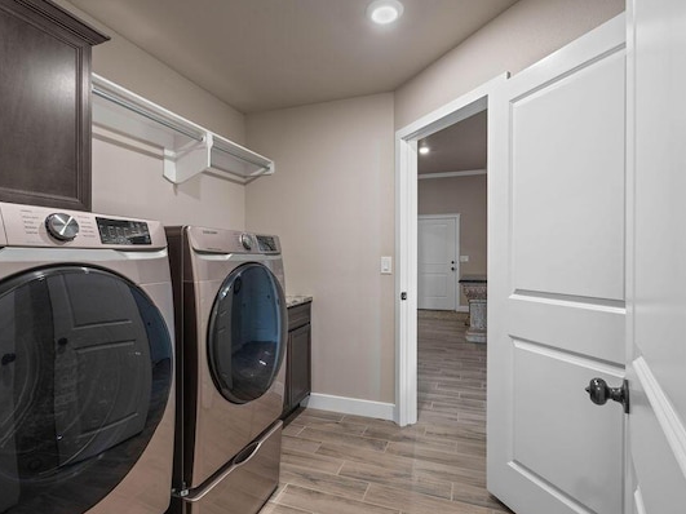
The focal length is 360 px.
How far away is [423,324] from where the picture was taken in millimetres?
6330

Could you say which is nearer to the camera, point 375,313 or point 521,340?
point 521,340

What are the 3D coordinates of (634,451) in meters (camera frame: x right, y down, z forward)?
(0.56, 0.37, 0.71)

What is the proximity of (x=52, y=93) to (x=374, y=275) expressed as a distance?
2.15 meters

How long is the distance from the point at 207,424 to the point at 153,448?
0.85 ft

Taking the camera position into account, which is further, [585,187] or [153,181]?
[153,181]

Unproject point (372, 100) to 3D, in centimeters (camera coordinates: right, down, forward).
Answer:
(23, -121, 284)

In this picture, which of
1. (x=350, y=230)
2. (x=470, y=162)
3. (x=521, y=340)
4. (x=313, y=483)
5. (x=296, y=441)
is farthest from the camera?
(x=470, y=162)

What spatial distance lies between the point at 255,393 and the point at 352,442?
1.09 metres

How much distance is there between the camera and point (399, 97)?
271cm

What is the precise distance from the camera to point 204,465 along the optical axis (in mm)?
1349

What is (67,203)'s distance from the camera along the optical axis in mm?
1244

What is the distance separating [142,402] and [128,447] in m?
0.13

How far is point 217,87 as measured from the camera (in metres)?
2.65

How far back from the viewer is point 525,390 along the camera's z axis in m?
1.64

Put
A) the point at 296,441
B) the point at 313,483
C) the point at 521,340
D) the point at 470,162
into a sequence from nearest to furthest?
1. the point at 521,340
2. the point at 313,483
3. the point at 296,441
4. the point at 470,162

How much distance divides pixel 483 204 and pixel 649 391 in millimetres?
7066

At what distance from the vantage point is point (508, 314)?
5.63 feet

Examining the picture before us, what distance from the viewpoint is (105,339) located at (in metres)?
0.95

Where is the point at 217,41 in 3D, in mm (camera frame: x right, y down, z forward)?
(-714, -1219, 2073)

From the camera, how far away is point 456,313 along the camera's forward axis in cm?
730

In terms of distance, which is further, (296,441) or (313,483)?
(296,441)

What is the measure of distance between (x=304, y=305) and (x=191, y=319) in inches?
61.4
